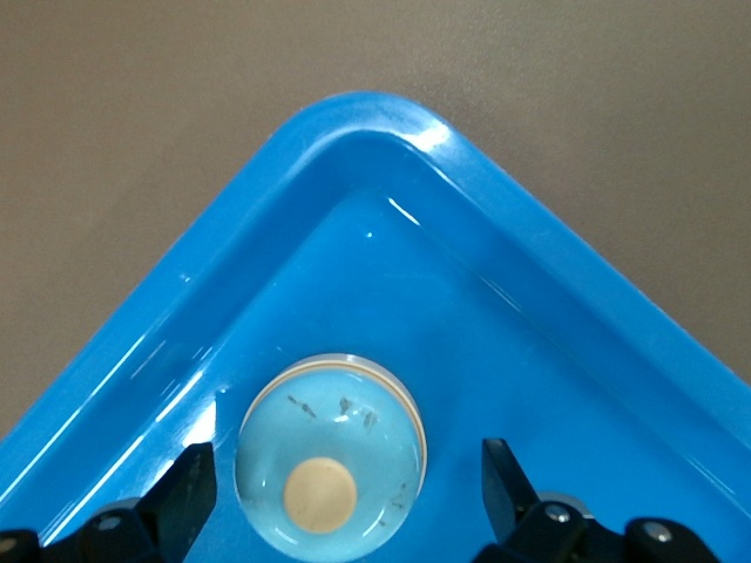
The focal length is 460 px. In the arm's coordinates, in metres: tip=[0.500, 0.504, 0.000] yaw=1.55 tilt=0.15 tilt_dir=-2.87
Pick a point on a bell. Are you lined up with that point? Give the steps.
Bell: pixel (331, 469)
Going straight down, the gripper lands at: (348, 448)
Gap right in the image ≈ -0.001 m
Gap up in the image ≈ 0.007 m, ignoring height (the point only appears below the landing spot because of the viewpoint)
Image right, in the arm's axes = (cos(yaw), sin(yaw)) = (cos(1.55), sin(1.55)) = (0.021, 1.000)
Image up, in the arm's axes = (-sin(yaw), cos(yaw)) = (-1.000, 0.021)
Move = gap right * image right + gap up * image up = -0.001 * (0.021, 1.000) + 0.007 * (-1.000, 0.021) = (-0.007, -0.001) m
Target = tip + move = (0.500, 0.504) + (-0.007, -0.001) = (0.493, 0.503) m
Length of the move = sqrt((-0.007)^2 + (-0.001)^2) = 0.007 m
Lined up (within 0.02 m)? 0.007 < 0.02, so yes
